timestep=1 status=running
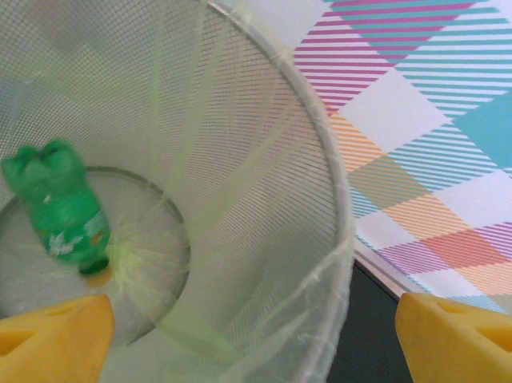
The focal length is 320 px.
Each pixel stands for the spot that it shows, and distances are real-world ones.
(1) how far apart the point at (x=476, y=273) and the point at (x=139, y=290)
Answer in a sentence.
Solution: The estimated distance from the point at (x=139, y=290) to the point at (x=476, y=273) is 52.5 cm.
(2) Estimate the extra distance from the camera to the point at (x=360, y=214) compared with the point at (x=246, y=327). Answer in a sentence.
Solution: The depth of the point at (x=360, y=214) exceeds that of the point at (x=246, y=327) by 31.8 cm.
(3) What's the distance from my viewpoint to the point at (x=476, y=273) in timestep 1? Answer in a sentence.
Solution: Looking through the camera, the point at (x=476, y=273) in timestep 1 is about 51.4 cm away.
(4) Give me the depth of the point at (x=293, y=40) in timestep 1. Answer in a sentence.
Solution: The point at (x=293, y=40) in timestep 1 lies at roughly 34.1 cm from the camera.
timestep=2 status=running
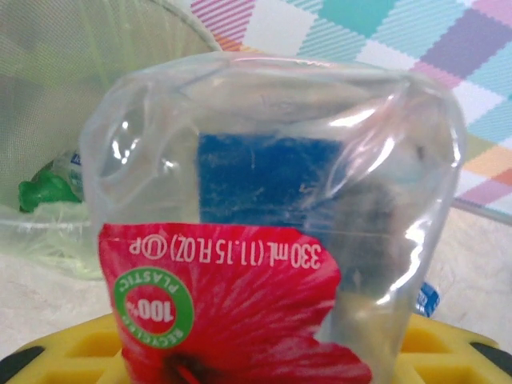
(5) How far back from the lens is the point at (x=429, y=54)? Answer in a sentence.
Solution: The range from the camera to the point at (x=429, y=54) is 47.0 cm.
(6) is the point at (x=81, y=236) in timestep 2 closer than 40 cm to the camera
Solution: Yes
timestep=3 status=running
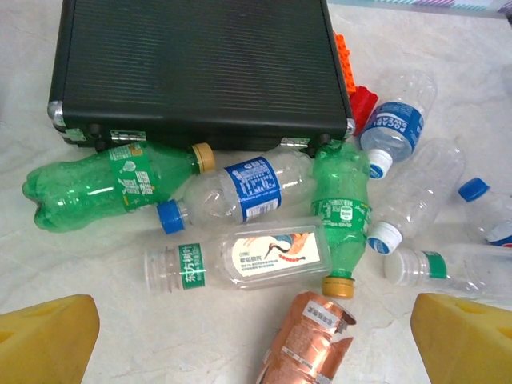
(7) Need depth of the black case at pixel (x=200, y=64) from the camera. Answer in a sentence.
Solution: Seen from the camera, the black case at pixel (x=200, y=64) lies at a depth of 31.5 cm.
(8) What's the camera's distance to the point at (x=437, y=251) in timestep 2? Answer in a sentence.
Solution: Looking through the camera, the point at (x=437, y=251) in timestep 2 is about 66.0 cm away.
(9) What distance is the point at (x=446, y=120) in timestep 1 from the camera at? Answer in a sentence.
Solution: The z-distance from the camera to the point at (x=446, y=120) in timestep 1 is 33.4 cm.
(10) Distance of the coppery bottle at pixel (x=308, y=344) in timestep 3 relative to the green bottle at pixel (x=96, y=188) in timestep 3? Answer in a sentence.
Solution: From the green bottle at pixel (x=96, y=188) in timestep 3 to the coppery bottle at pixel (x=308, y=344) in timestep 3 it is 21.5 cm.
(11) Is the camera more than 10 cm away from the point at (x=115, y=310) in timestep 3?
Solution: Yes
